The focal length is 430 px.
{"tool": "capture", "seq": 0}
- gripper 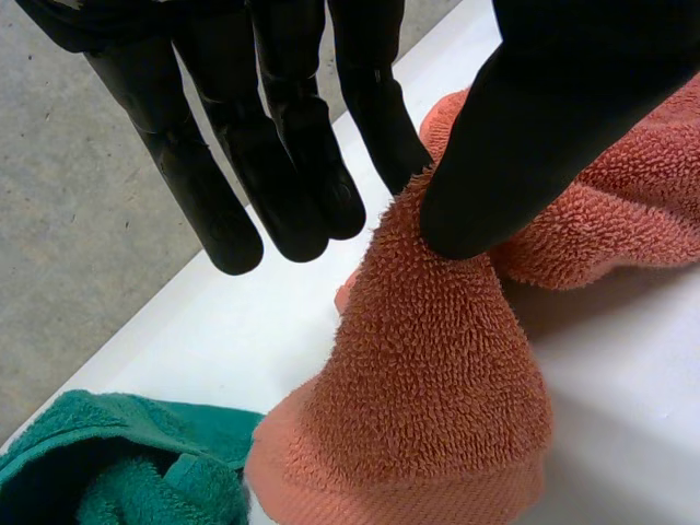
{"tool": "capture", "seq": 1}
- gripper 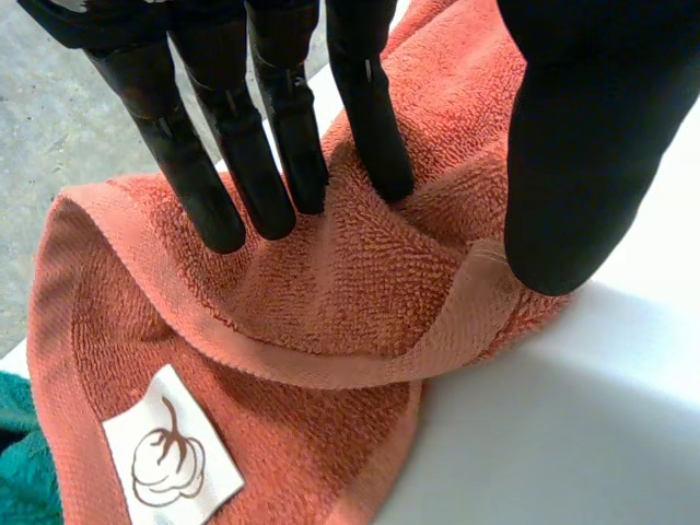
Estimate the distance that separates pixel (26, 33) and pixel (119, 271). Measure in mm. approx 521 mm
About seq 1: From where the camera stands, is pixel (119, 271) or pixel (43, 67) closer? Pixel (119, 271) is nearer the lens.
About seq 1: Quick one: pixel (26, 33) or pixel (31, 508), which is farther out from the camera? That would be pixel (26, 33).
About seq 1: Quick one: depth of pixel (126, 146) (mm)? 572 mm from the camera.
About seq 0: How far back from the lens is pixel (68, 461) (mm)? It's roughly 183 mm from the lens.
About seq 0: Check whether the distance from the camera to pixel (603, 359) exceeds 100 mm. Yep
